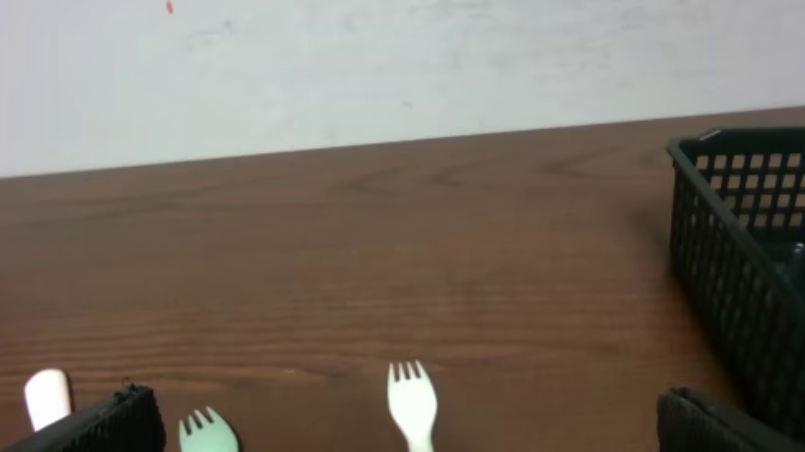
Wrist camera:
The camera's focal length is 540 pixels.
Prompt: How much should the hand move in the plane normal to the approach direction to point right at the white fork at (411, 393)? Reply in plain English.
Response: The sideways and vertical offset from the gripper's axis to the white fork at (411, 393) is 4 millimeters right and 138 millimeters down.

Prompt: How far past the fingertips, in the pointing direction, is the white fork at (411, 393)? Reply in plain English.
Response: The remaining forward travel before the fingers are even with the white fork at (411, 393) is 151 millimeters.

